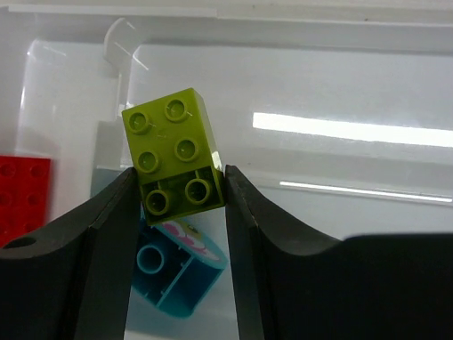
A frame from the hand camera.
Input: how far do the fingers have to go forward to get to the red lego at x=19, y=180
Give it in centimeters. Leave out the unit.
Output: 2.5
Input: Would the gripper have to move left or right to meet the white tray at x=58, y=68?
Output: left
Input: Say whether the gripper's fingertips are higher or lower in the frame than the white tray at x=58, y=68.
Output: lower
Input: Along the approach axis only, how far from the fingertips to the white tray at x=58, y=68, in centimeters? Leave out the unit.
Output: 9.5
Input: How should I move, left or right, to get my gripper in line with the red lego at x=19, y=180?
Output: left
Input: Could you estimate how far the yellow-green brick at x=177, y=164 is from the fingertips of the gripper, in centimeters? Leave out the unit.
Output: 1.8
